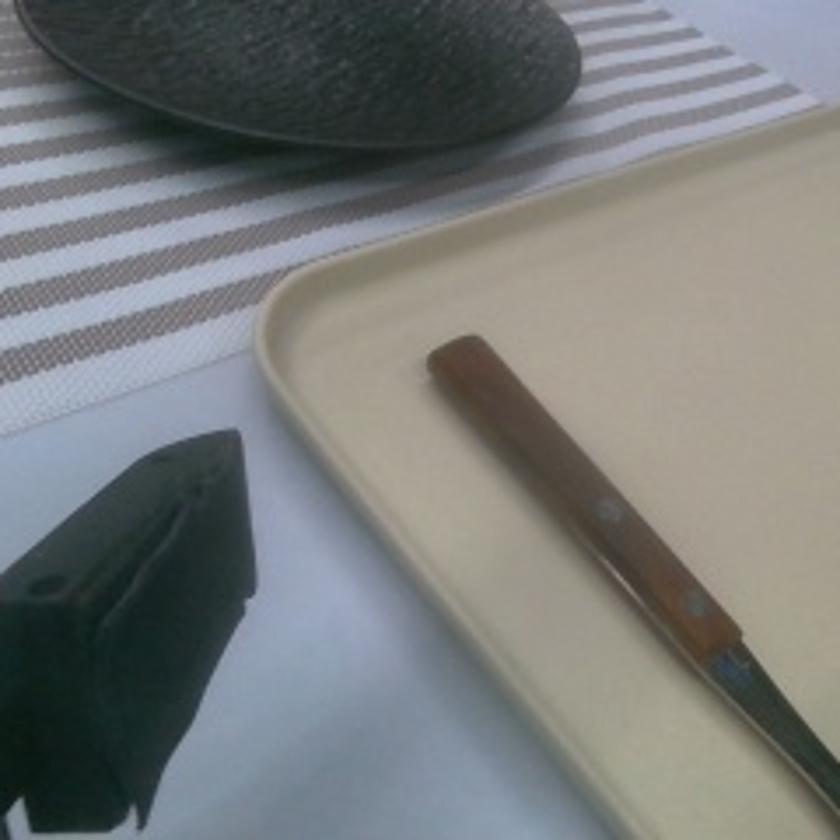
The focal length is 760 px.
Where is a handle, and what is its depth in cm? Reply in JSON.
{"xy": [488, 393], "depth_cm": 19.0}
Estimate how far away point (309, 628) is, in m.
0.15
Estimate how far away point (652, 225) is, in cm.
27.3
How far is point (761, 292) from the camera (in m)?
0.26
